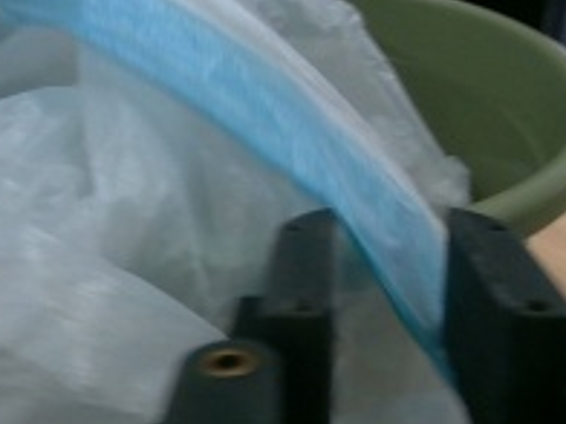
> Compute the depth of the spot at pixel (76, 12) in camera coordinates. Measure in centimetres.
Looks like 14.0 cm.
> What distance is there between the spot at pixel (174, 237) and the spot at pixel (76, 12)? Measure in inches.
~2.1 in
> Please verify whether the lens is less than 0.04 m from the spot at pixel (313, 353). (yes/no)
no
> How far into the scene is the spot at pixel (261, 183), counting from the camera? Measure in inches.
The spot at pixel (261, 183) sits about 5.6 in away.
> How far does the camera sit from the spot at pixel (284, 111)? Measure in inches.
It's roughly 4.9 in from the lens.
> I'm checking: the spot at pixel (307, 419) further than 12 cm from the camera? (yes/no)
no
